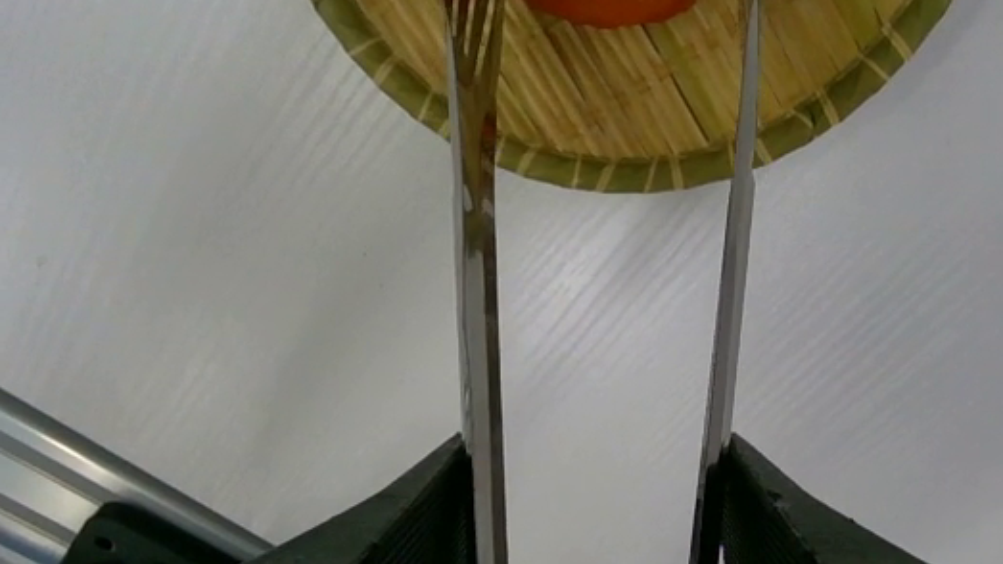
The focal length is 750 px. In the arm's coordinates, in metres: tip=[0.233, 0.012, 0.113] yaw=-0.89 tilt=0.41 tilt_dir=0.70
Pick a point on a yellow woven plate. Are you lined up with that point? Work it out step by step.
Yellow woven plate: at (842, 12)
Going straight down, the gripper lands at: (599, 265)
Offset right in the image: about 0.062 m
Offset up in the image: about 0.076 m
Image right, in the arm's axes = (cos(yaw), sin(yaw)) = (cos(-0.89), sin(-0.89)) = (0.629, -0.777)
Image up, in the arm's axes = (-sin(yaw), cos(yaw)) = (0.777, 0.629)
Move = offset right * image right + offset up * image up = 0.062 * (0.629, -0.777) + 0.076 * (0.777, 0.629) = (0.098, 0.000) m
Target = tip + move = (0.233, 0.012) + (0.098, 0.000) = (0.331, 0.012) m
Distance to move = sqrt(0.098^2 + 0.000^2) = 0.098 m
Lined up (within 0.02 m)? 0.098 >= 0.02, so no
